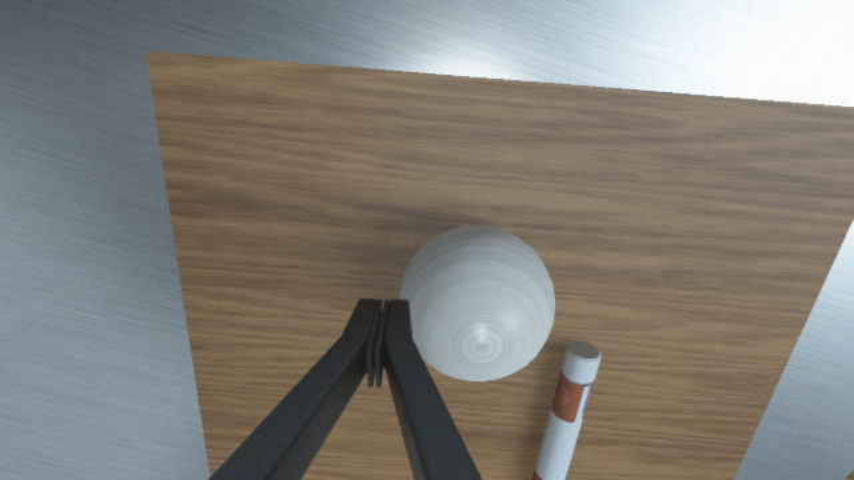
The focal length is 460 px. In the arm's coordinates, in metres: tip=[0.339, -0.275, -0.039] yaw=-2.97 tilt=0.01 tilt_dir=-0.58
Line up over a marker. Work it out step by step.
Marker: at (567, 411)
Going straight down, the gripper lands at: (398, 244)
Error right in the picture ≈ 0.077 m
Error up in the picture ≈ -0.074 m
Picture right, in the arm's axes = (cos(yaw), sin(yaw)) = (cos(-2.97), sin(-2.97)) = (-0.985, -0.171)
Picture up, in the arm's axes = (-sin(yaw), cos(yaw)) = (0.171, -0.985)
Move = error right * picture right + error up * picture up = 0.077 * (-0.985, -0.171) + (-0.074) * (0.171, -0.985) = (-0.088, 0.060) m
New position = tip + move = (0.339, -0.275) + (-0.088, 0.060) = (0.251, -0.215) m
Length of the move = sqrt((-0.088)^2 + 0.060^2) = 0.107 m
Lined up to begin with (within 0.02 m)? 0.107 >= 0.02, so no
